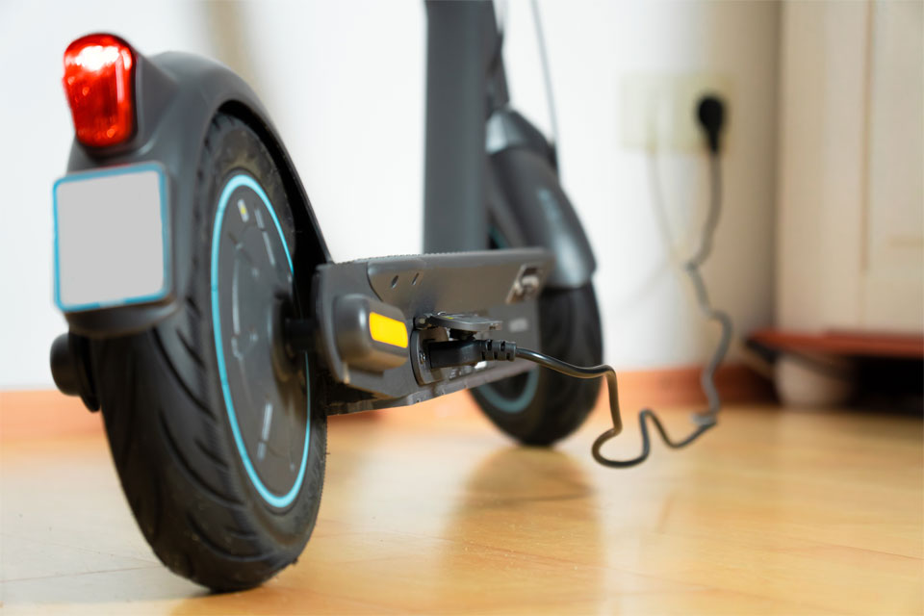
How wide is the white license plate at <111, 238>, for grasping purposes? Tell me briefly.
Roughly 2 in.
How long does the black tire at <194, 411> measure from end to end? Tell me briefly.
It's about 9 in long.
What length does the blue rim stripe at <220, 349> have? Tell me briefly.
Roughly 7 in.
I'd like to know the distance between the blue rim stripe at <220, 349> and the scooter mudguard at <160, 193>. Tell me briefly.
It's about 3 in.
